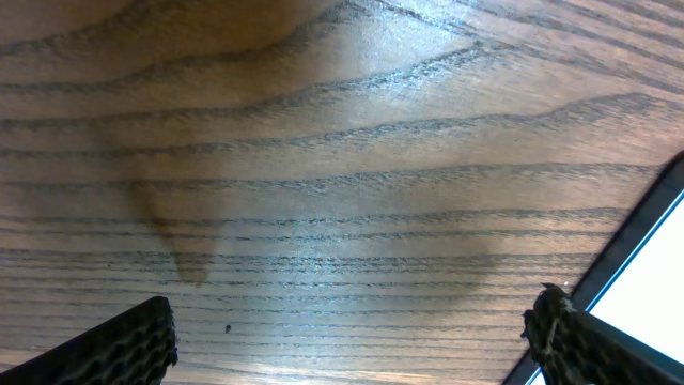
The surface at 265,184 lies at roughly 0.10 m from the camera.
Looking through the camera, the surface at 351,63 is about 0.08 m away.
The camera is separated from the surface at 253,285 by 0.11 m.
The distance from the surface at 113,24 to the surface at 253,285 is 0.08 m.
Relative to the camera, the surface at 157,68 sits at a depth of 0.08 m.
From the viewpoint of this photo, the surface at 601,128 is 0.10 m away.
